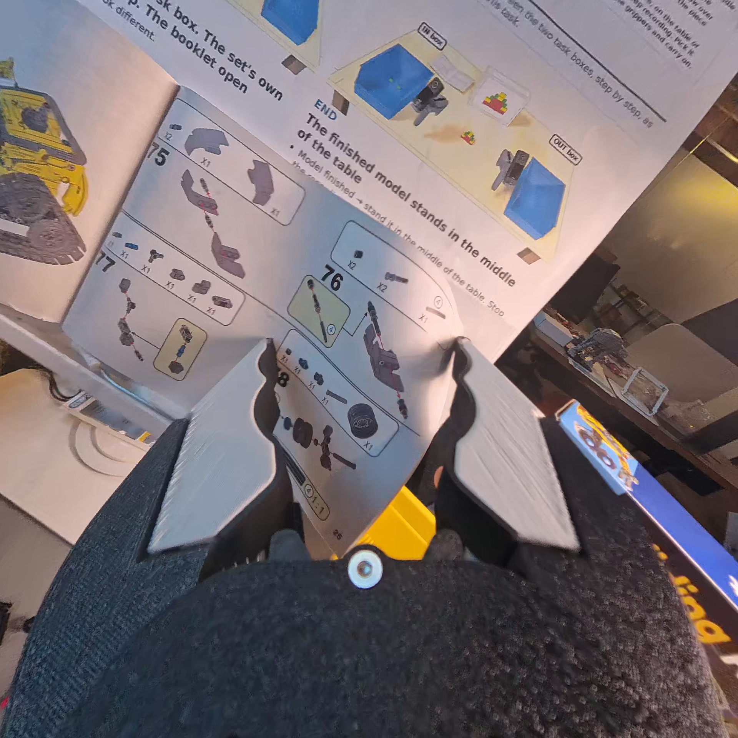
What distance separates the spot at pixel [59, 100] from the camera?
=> ~12.5 centimeters
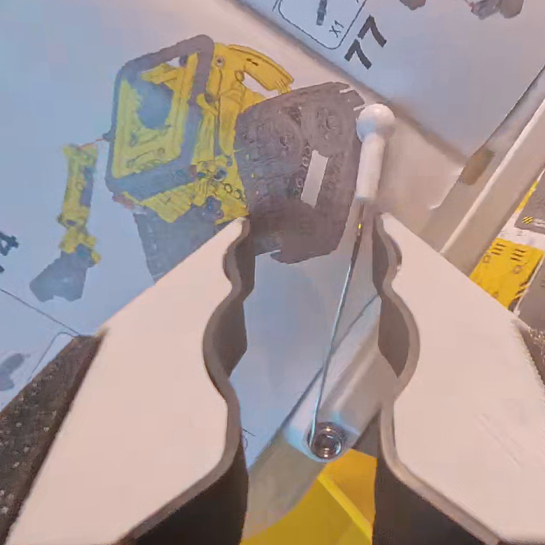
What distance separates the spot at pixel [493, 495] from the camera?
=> ~6.6 centimeters
